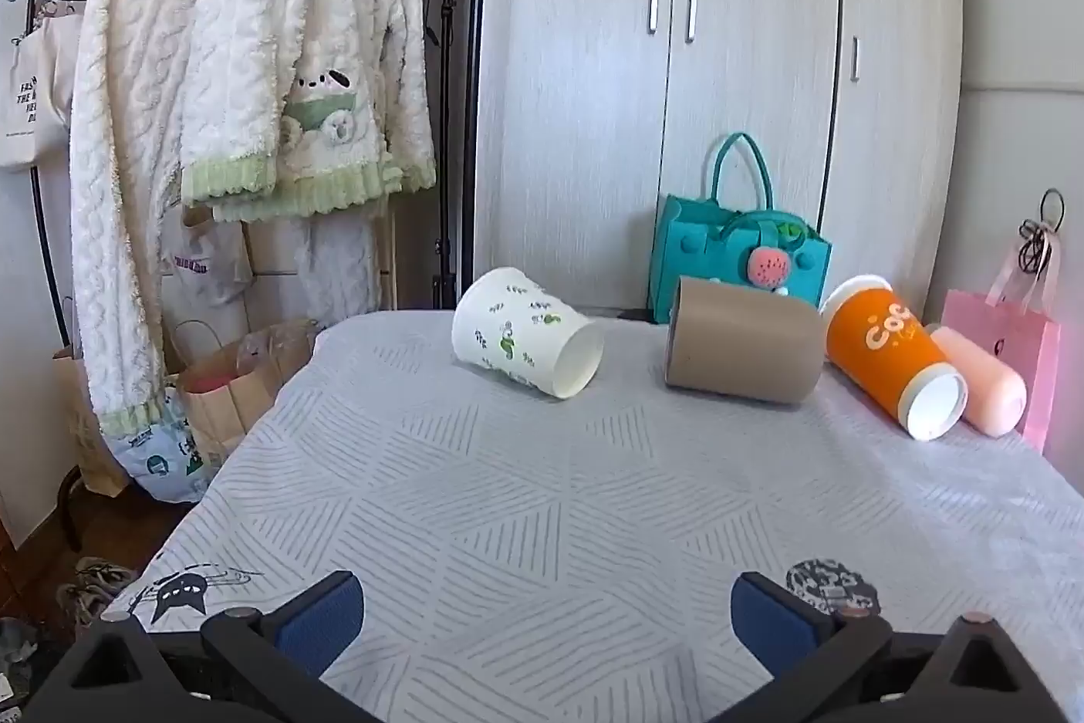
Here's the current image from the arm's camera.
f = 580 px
Query: Suppose the picture is reflected across a vertical line. Would the orange paper cup at (879, 343) then sit to the left or right of the white leaf-print paper cup at (510, 326)? Return JSON.
Result: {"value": "left"}
Query: If the image were mistakenly rotated 180 degrees, which side of centre would the orange paper cup at (879, 343) land on, right or left? Return JSON.
Result: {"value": "left"}
